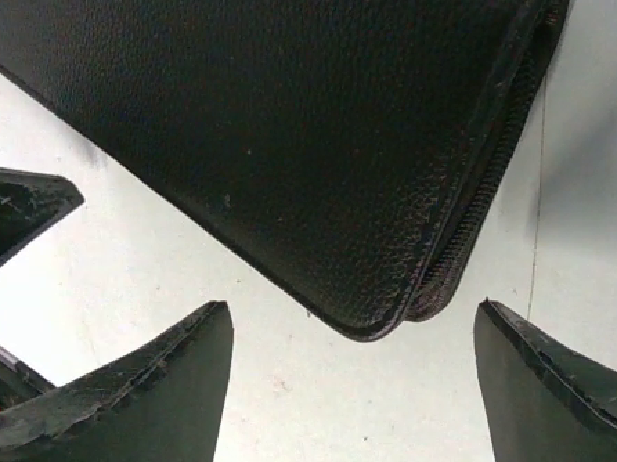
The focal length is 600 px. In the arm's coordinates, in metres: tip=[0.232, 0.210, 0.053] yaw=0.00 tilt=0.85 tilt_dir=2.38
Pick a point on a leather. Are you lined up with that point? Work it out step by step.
Leather: at (291, 56)
Where the gripper would land, going straight down: (381, 299)
Error right in the picture ≈ -0.032 m
Error up in the picture ≈ 0.060 m
Picture right, in the arm's axes = (cos(yaw), sin(yaw)) = (cos(0.00), sin(0.00)) = (1.000, 0.000)
Picture up, in the arm's axes = (-sin(yaw), cos(yaw)) = (0.000, 1.000)
Move = error right × picture right + error up × picture up = -0.032 × (1.000, 0.000) + 0.060 × (0.000, 1.000) = (-0.032, 0.060) m
New position = tip + move = (0.232, 0.210) + (-0.032, 0.060) = (0.200, 0.270) m
Length of the move = √((-0.032)² + 0.060²) = 0.068 m
Lined up (within 0.02 m)? 0.068 ≥ 0.02, so no
